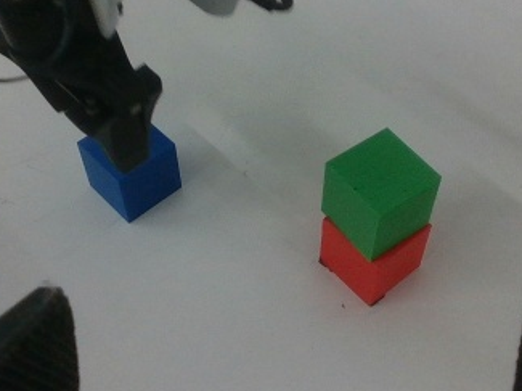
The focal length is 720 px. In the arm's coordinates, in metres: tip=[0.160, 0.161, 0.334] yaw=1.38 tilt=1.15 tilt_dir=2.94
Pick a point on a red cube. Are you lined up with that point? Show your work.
Red cube: at (375, 277)
Going straight down, the gripper lands: below the picture
Offset right in the picture ≈ 0.070 m
Offset up in the picture ≈ 0.210 m
Picture right, in the arm's axes = (cos(yaw), sin(yaw)) = (cos(1.38), sin(1.38)) = (0.190, 0.982)
Picture up, in the arm's axes = (-sin(yaw), cos(yaw)) = (-0.982, 0.190)
Move = offset right × picture right + offset up × picture up = 0.070 × (0.190, 0.982) + 0.210 × (-0.982, 0.190) = (-0.193, 0.109) m
Goal = tip + move = (0.160, 0.161) + (-0.193, 0.109) = (-0.033, 0.270) m
Length of the move = √((-0.193)² + 0.109²) = 0.222 m
Lined up (within 0.02 m)? 0.222 ≥ 0.02, so no
